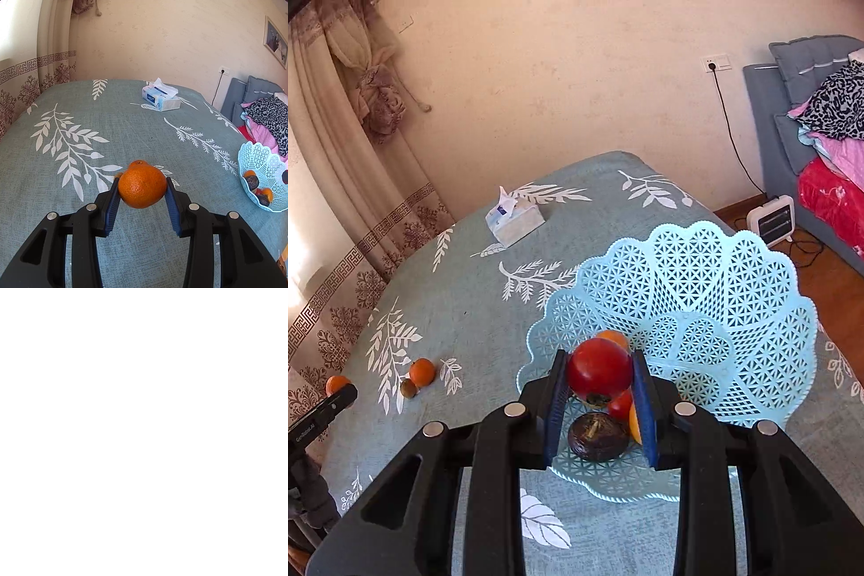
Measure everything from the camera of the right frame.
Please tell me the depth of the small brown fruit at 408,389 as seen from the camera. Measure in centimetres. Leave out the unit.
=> 31.2
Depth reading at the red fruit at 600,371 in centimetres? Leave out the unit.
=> 10.7
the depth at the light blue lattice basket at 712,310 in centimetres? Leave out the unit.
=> 21.1
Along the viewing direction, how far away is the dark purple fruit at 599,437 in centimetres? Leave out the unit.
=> 14.8
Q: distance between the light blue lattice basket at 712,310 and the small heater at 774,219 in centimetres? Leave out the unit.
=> 122.5
